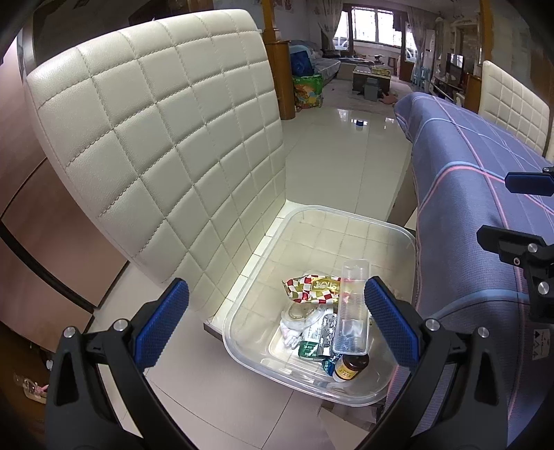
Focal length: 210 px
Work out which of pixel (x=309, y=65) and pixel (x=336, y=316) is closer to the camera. Pixel (x=336, y=316).
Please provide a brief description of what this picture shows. A gripper is positioned before a quilted chair holding a clear plastic bin of small items, beside a table covered with a cloth, with a cluttered room in the background.
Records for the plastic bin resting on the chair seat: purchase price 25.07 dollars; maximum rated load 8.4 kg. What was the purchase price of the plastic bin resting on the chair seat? 25.07 dollars
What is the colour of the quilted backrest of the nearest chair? White or cream
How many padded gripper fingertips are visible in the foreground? Two padded gripper fingertips are visible.
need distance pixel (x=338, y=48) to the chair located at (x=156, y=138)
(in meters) 6.557 m.
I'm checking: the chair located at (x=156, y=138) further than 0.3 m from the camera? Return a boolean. False
